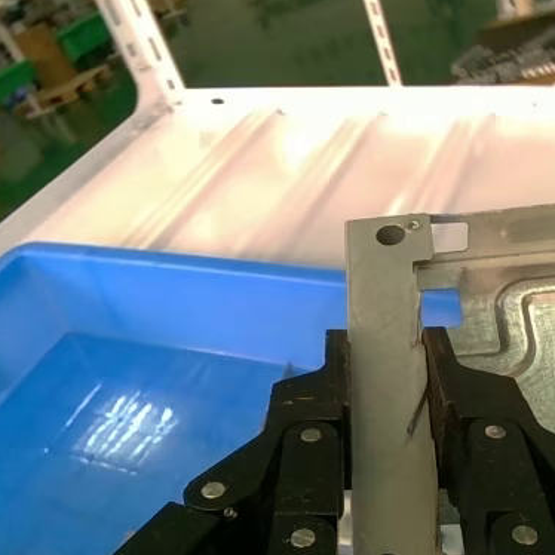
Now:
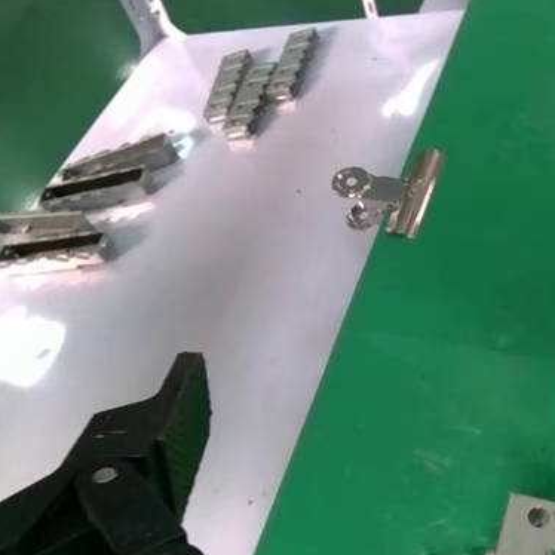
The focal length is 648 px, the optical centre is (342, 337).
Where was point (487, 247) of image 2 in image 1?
out of view
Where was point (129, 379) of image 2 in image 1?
out of view
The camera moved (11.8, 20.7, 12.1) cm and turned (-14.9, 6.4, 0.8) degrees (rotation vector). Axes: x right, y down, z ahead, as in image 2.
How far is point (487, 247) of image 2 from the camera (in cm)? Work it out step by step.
In image 1: out of view, so can't triangulate
Depth ≈ 35.3 cm
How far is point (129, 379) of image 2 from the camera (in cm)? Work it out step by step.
In image 1: out of view, so can't triangulate
Depth ≈ 50.8 cm
